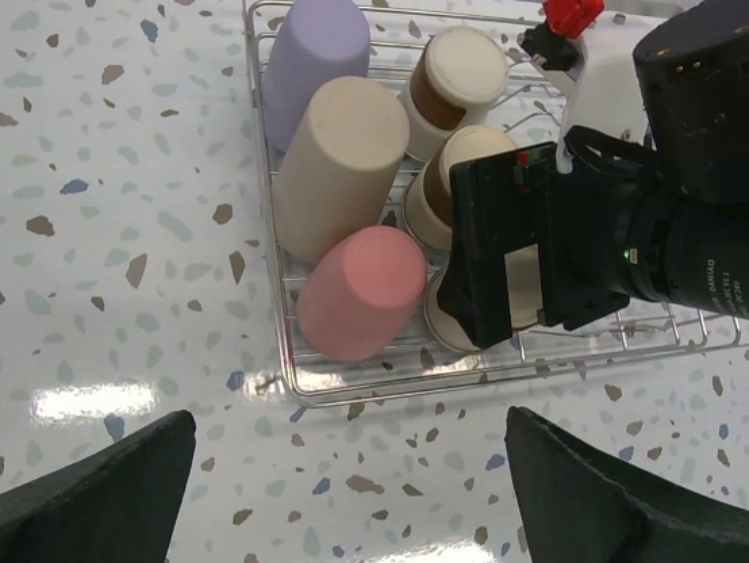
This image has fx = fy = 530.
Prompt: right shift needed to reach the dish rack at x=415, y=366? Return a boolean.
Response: true

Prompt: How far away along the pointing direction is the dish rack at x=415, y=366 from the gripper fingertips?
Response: about 19.2 cm

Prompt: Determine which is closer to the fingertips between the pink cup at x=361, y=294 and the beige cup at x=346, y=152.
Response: the pink cup

